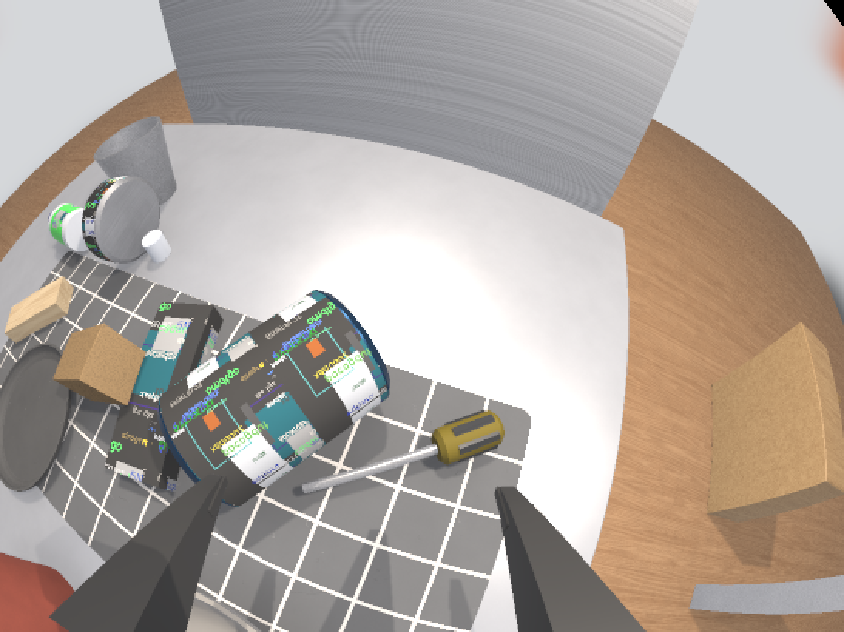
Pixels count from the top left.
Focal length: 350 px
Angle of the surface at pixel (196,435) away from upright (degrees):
74°
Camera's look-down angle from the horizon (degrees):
56°
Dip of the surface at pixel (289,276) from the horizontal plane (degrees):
0°
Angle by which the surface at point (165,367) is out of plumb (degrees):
90°
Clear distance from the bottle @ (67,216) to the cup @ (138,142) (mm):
40mm
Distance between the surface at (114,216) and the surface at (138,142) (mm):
91mm
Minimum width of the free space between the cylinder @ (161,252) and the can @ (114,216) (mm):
8mm
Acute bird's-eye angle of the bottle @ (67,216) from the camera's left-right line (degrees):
21°
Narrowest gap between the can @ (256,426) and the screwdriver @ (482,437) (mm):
12mm
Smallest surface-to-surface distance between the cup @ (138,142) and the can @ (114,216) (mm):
20mm
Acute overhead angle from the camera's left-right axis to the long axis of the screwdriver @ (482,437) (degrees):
21°
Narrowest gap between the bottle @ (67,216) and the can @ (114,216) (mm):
76mm
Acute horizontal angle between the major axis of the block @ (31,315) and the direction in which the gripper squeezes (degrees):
21°
